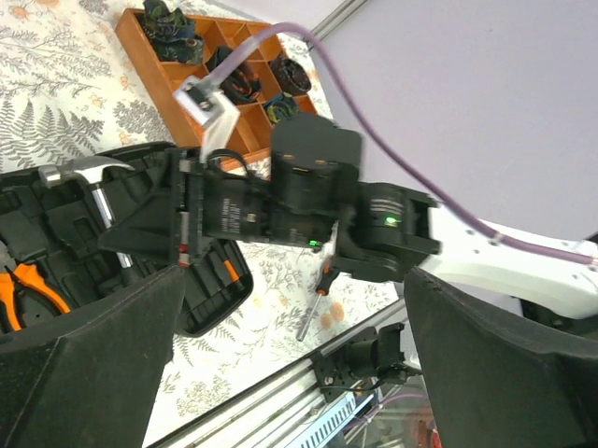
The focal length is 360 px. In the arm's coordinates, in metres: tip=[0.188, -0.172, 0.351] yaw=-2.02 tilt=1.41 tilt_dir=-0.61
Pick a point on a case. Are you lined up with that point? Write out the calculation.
Case: at (50, 228)
Going straight down, the gripper lands at: (64, 354)
Offset right in the picture ≈ -0.050 m
Offset up in the picture ≈ 0.120 m
Picture right, in the arm's axes = (cos(yaw), sin(yaw)) = (cos(-2.02), sin(-2.02)) = (-0.434, -0.901)
Picture up, in the arm's axes = (-sin(yaw), cos(yaw)) = (0.901, -0.434)
Move = offset right × picture right + offset up × picture up = -0.050 × (-0.434, -0.901) + 0.120 × (0.901, -0.434) = (0.130, -0.007) m
Goal = tip + move = (0.188, -0.172) + (0.130, -0.007) = (0.318, -0.179) m
Distance to move = √(0.130² + (-0.007)²) = 0.130 m
Lined up (within 0.02 m)? 0.130 ≥ 0.02, so no
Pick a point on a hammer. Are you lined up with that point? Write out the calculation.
Hammer: at (86, 170)
Going straight down, the gripper lands at: (64, 354)
Offset right in the picture ≈ -0.048 m (measured in the arm's xy plane; from this camera angle, the point appears right of the landing spot)
Offset up in the picture ≈ 0.147 m
Picture right, in the arm's axes = (cos(yaw), sin(yaw)) = (cos(-2.02), sin(-2.02)) = (-0.434, -0.901)
Picture up, in the arm's axes = (-sin(yaw), cos(yaw)) = (0.901, -0.434)
Move = offset right × picture right + offset up × picture up = -0.048 × (-0.434, -0.901) + 0.147 × (0.901, -0.434) = (0.153, -0.021) m
Goal = tip + move = (0.188, -0.172) + (0.153, -0.021) = (0.341, -0.193) m
Distance to move = √(0.153² + (-0.021)²) = 0.154 m
Lined up (within 0.02 m)? 0.154 ≥ 0.02, so no
